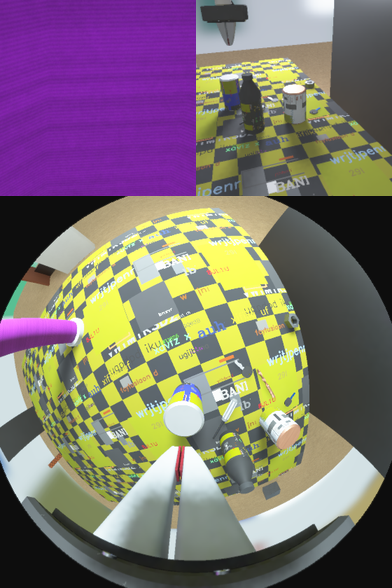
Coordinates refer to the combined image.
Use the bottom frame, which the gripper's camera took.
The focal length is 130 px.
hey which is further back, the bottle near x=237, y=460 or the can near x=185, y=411 The bottle is further.
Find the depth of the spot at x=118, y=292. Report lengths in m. Close to 0.223 m.
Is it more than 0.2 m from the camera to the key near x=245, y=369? Yes
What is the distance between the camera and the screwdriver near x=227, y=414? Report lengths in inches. 12.2 in from the camera.
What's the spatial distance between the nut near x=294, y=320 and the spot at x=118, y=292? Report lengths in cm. About 47.4 cm, straight-line.
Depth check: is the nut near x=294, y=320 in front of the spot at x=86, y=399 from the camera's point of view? Yes
